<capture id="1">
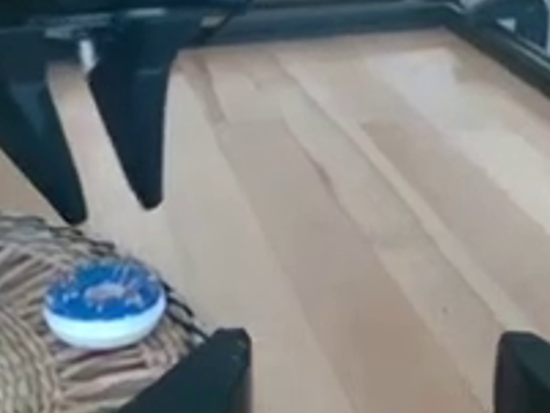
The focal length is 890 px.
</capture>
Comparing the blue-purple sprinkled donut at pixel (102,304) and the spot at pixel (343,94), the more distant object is the spot at pixel (343,94).
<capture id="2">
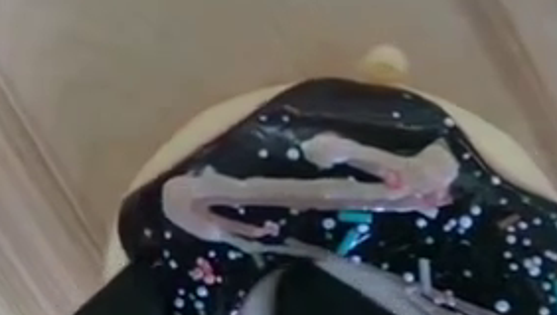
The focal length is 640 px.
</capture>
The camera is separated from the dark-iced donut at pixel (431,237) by 0.09m.
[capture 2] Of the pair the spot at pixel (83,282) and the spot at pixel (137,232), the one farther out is the spot at pixel (83,282).
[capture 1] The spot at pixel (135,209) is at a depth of 0.49m.
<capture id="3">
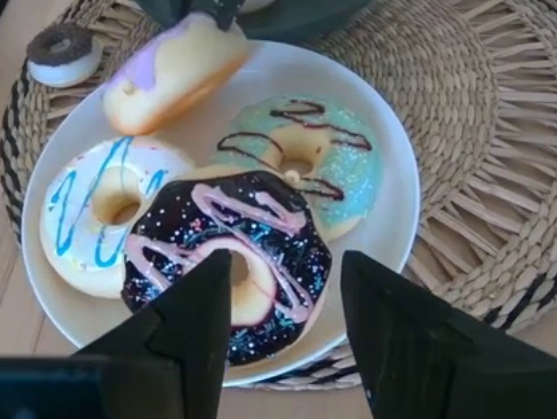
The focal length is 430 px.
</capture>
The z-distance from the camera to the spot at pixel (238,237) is 0.15m.
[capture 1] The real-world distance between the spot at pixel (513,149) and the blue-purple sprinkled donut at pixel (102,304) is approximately 0.30m.
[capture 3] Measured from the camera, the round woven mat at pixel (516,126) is 0.25m away.
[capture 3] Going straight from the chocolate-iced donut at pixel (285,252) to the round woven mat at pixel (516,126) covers 0.17m.
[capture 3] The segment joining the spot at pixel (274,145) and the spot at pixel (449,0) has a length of 0.19m.
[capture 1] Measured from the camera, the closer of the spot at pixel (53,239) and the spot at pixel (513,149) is the spot at pixel (53,239).
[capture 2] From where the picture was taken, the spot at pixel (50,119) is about 0.11m away.
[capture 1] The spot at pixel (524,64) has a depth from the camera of 0.68m.
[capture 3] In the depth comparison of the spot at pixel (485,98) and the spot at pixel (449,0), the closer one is the spot at pixel (485,98).
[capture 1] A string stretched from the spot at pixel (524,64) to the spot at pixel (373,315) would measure 0.36m.
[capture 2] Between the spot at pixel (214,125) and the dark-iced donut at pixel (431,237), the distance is 0.04m.
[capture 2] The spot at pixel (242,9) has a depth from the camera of 0.11m.
